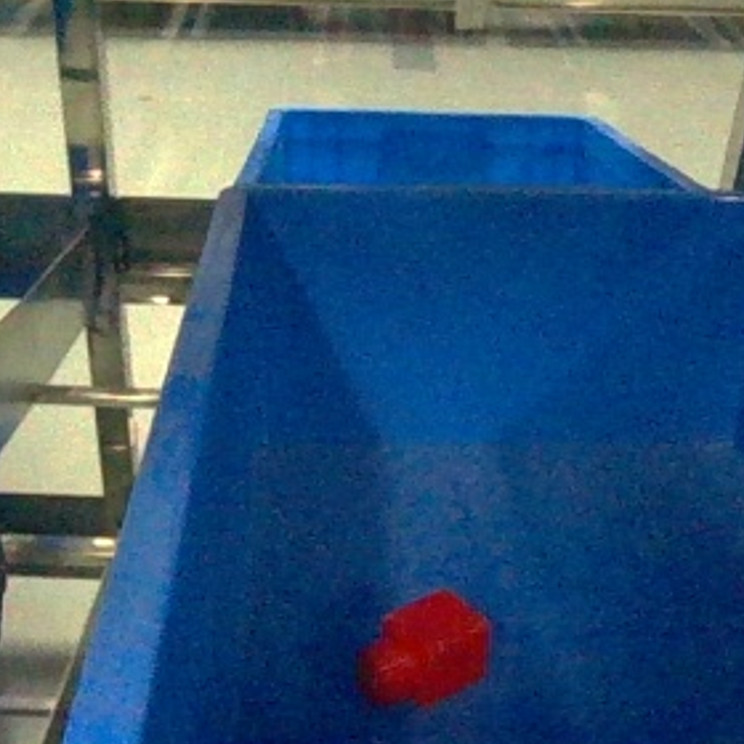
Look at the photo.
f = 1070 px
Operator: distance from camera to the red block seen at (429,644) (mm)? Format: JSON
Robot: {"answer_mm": 461}
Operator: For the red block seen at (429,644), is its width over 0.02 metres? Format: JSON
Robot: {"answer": true}
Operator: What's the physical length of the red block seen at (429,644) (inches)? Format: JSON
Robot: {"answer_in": 2.5}
